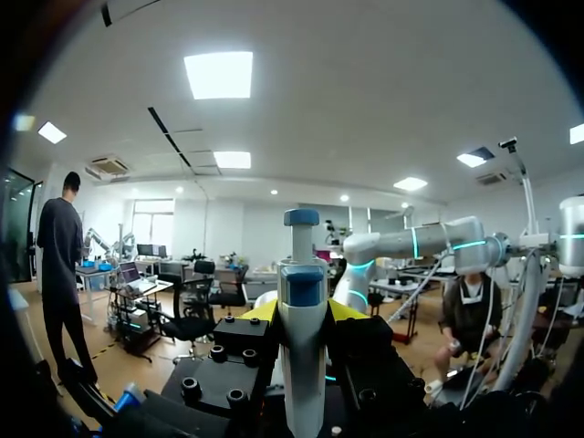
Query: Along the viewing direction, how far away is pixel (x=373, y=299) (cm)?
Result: 360.8
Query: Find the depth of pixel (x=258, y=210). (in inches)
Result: 207.2
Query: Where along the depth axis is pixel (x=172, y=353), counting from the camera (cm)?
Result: 144.8
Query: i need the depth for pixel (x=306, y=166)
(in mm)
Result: 3397
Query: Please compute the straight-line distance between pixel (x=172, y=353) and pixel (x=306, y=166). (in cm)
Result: 352.1
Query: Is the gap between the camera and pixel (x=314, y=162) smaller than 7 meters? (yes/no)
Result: Yes.
